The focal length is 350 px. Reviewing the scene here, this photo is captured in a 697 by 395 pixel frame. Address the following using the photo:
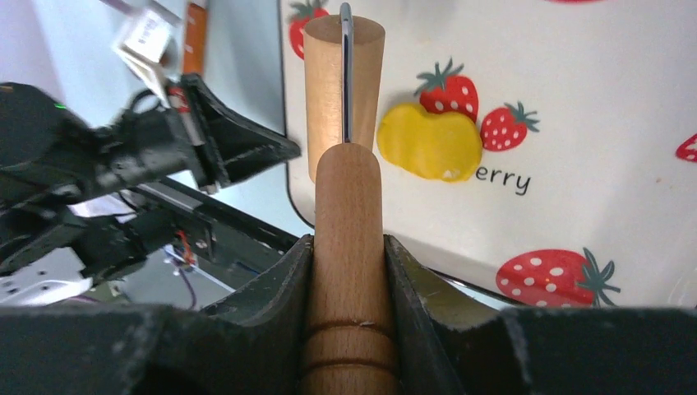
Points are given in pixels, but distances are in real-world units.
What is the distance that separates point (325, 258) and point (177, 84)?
9.68 inches

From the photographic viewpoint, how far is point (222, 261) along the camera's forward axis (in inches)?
21.49

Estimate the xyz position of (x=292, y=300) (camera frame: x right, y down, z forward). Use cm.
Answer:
(-1.5, 2.6, 8.9)

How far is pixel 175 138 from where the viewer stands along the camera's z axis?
294 millimetres

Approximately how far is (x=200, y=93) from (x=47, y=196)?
14.3 centimetres

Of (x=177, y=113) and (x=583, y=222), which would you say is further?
(x=177, y=113)

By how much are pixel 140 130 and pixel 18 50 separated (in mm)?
499

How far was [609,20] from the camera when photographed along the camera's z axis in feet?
0.687

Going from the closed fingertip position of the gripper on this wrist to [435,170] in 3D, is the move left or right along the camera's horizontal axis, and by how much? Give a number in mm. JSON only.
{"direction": "right", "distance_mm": 72}

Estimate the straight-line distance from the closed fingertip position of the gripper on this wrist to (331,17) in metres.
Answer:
0.107

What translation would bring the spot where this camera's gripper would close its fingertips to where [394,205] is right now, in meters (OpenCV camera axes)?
(0.042, -0.011, 0.193)

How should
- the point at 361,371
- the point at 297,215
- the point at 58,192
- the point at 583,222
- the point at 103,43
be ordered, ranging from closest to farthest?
the point at 361,371, the point at 583,222, the point at 58,192, the point at 297,215, the point at 103,43

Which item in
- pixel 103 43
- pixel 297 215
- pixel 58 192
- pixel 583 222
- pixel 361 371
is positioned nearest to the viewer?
pixel 361 371

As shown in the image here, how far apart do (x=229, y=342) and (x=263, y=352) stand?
0.059 feet

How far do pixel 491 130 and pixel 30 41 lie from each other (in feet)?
2.424

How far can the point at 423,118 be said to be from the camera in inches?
11.09

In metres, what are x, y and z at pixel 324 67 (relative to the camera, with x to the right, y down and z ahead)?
(-0.013, -0.062, 0.165)

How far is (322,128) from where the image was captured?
0.621 ft

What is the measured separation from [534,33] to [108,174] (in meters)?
0.341

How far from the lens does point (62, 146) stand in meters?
0.233

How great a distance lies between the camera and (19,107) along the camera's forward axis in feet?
0.724

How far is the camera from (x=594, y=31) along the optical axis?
21.5cm

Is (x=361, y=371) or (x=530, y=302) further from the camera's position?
(x=530, y=302)

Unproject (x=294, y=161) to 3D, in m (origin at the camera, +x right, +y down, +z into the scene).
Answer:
(-0.060, -0.040, 0.378)

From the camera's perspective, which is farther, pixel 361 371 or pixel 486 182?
pixel 486 182

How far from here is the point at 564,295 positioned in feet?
0.942

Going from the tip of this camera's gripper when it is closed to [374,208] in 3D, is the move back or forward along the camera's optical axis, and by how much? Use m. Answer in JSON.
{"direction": "back", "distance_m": 0.019}
